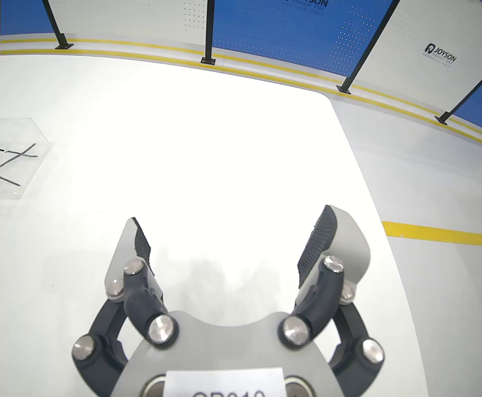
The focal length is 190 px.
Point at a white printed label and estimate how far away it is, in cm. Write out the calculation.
Pixel: (263, 382)
Edge pixels: (165, 382), (284, 382)
Apparent size = 284 - 165 = 119 px
Physical size ≈ 3.2 cm
Depth = focal length · physical size / apparent size = 190 · 3.2 / 119 = 5.1 cm
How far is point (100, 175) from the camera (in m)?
0.228
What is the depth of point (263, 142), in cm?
31.1
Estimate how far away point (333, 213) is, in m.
0.090
